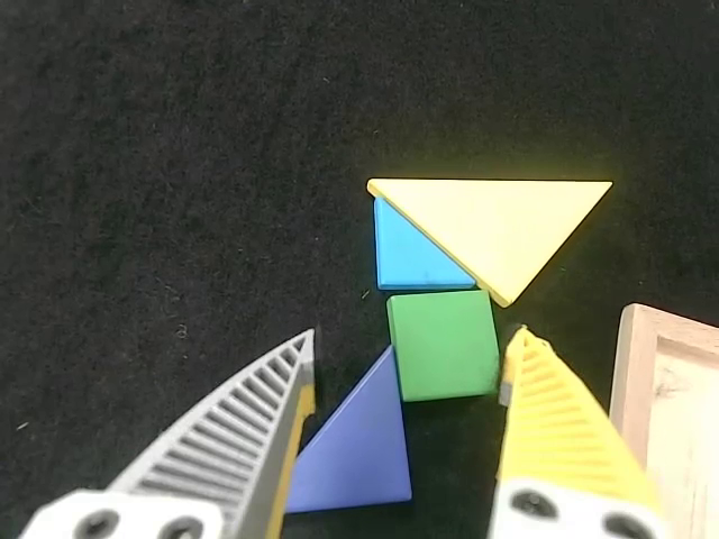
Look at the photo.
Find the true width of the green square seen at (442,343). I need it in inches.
1.4 in.

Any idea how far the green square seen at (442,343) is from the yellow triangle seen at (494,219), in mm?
52 mm.

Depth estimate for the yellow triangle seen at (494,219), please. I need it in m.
0.190 m.

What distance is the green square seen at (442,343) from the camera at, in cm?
17.2 cm.

